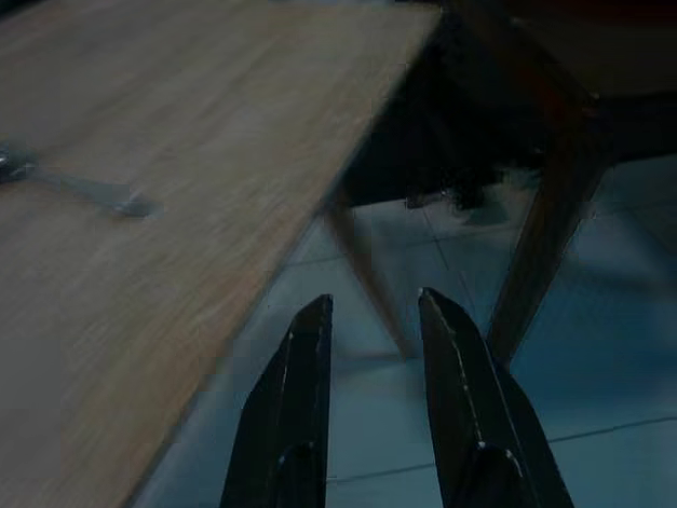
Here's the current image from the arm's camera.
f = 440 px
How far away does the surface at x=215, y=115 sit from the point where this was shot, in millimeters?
382
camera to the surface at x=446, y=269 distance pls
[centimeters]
111.0
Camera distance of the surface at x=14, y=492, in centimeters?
17.1
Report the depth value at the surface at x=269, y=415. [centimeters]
7.3
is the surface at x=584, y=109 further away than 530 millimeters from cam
no
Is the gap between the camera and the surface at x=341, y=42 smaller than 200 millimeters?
no
